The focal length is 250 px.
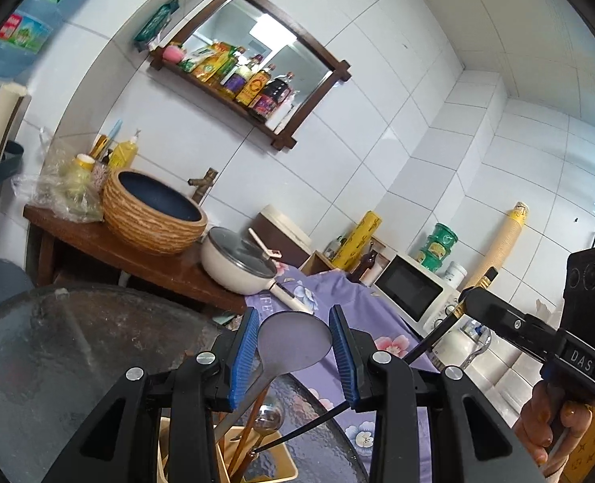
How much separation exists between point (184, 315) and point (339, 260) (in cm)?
93.6

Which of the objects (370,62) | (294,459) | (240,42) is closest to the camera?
(294,459)

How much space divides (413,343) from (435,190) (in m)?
0.864

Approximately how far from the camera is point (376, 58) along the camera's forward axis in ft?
3.427

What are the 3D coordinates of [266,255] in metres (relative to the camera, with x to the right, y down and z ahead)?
(-0.114, 0.050, 0.893)

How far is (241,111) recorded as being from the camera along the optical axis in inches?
33.56

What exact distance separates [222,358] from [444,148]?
164.2cm

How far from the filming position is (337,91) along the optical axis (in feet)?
3.484

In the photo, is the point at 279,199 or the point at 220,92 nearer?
the point at 220,92

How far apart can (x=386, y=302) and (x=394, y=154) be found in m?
0.908

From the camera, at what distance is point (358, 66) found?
3.384 feet

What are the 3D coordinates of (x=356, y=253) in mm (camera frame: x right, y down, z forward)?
(323, 66, 1306)

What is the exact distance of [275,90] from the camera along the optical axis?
852 millimetres

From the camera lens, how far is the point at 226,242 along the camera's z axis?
31.72 inches

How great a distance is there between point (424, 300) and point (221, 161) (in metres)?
1.075

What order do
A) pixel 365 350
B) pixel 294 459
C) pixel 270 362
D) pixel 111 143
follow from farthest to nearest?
pixel 111 143, pixel 294 459, pixel 270 362, pixel 365 350

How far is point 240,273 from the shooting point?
743mm

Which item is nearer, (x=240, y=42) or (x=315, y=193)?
(x=240, y=42)

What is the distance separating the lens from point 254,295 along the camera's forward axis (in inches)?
33.85

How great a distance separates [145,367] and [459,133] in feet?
5.958

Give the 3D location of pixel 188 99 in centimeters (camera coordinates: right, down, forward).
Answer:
(-44.6, -59.1, 81.3)

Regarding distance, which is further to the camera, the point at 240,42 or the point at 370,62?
the point at 370,62

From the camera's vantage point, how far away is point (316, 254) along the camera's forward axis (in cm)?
142.5
